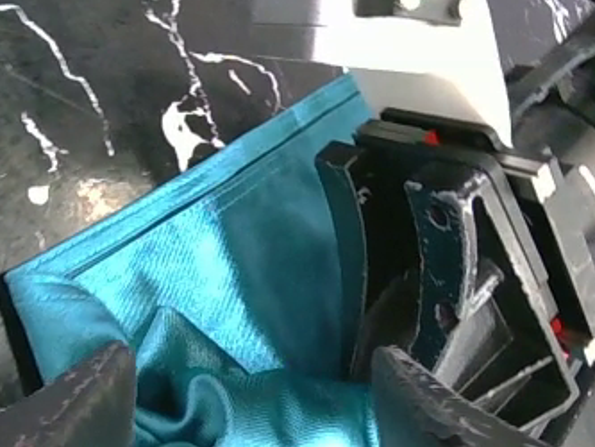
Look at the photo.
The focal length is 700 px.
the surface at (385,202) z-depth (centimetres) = 23.4
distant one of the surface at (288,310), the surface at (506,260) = surface at (288,310)
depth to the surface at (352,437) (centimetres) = 21.9
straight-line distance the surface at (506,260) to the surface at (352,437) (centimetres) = 7.3
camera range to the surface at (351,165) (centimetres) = 22.6
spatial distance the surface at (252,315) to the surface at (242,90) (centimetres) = 8.2
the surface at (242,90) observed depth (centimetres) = 25.8
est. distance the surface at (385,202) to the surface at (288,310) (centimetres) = 5.4
